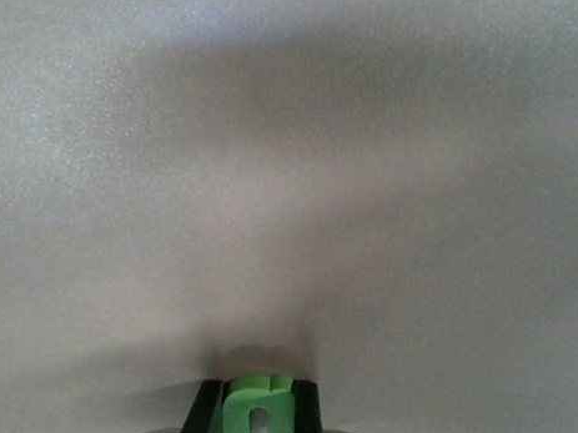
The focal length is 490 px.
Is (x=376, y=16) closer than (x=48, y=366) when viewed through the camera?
Yes

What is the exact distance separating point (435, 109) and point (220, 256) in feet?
0.241

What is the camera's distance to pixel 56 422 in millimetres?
156

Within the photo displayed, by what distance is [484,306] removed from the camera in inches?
5.83

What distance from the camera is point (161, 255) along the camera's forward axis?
0.142 meters

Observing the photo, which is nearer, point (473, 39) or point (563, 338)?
point (473, 39)

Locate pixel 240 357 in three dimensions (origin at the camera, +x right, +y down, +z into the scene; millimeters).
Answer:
(-15, 45, 151)

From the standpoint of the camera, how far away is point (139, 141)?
0.441 ft

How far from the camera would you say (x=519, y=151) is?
5.38 inches

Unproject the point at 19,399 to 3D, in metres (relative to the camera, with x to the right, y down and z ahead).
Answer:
(-0.088, 0.060, 0.153)

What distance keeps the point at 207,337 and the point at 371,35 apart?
0.326 feet

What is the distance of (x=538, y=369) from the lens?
15.4 cm

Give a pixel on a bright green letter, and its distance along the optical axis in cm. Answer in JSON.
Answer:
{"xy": [257, 398], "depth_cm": 14.7}

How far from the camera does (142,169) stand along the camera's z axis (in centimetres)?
13.6

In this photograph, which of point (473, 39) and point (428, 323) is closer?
point (473, 39)

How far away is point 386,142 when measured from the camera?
136mm

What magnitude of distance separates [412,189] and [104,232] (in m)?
0.090

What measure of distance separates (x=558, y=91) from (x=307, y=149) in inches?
2.76
